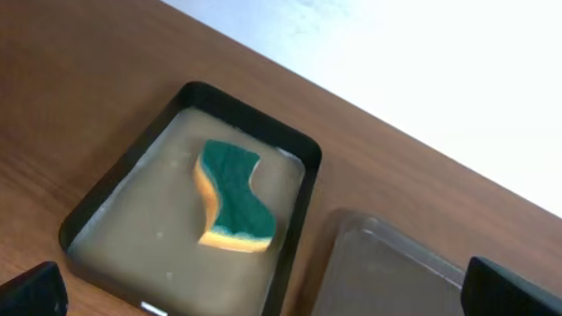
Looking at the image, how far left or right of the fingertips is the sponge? 2.7 cm to the left
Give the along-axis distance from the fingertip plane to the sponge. approximately 24.6 cm
